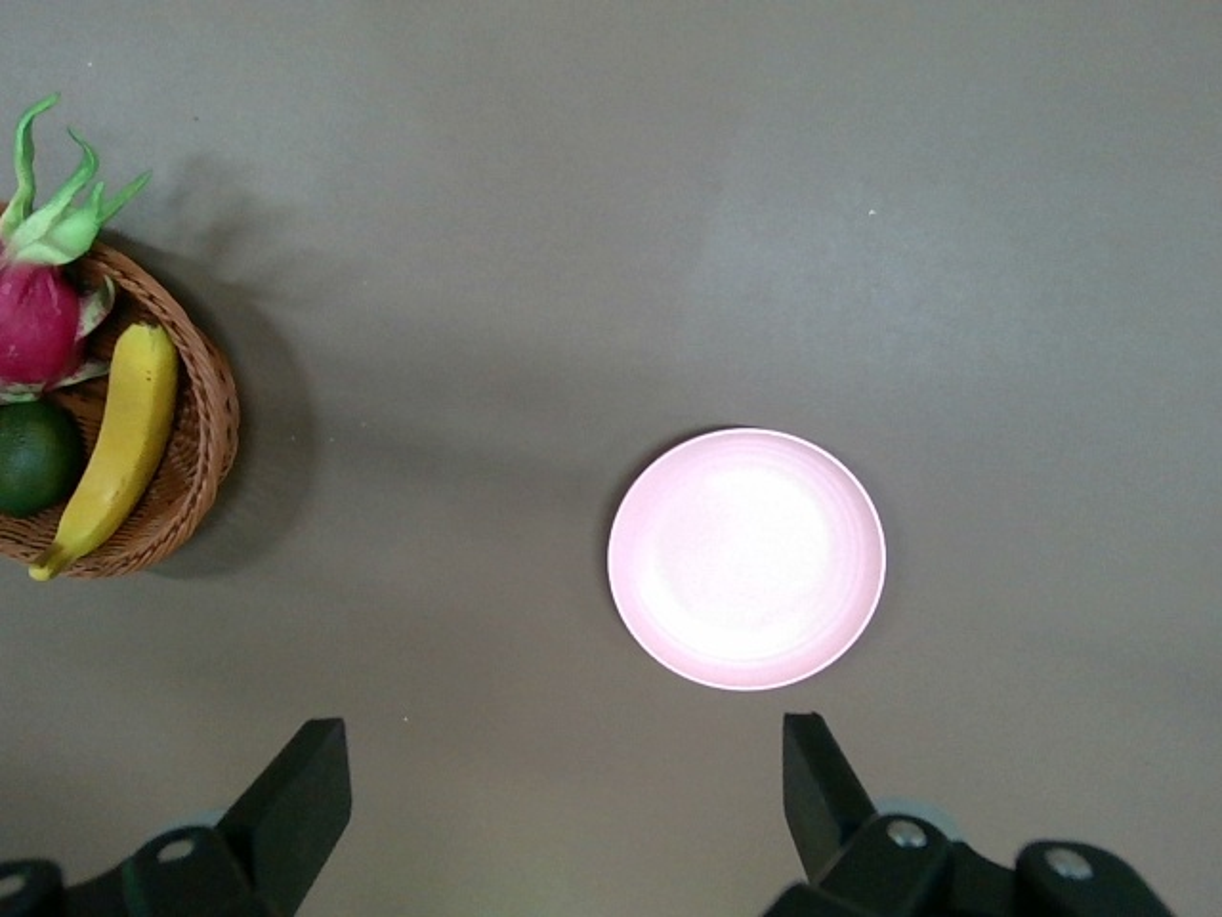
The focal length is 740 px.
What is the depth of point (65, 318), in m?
0.487
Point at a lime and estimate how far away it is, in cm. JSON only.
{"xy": [41, 438], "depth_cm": 52.4}
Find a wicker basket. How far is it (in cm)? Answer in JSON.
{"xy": [146, 533], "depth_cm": 54.1}
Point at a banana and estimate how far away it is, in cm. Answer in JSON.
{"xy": [138, 415], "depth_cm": 51.2}
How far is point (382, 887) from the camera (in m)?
0.643
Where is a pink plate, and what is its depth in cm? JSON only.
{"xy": [749, 549], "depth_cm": 54.3}
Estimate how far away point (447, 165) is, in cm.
51.9
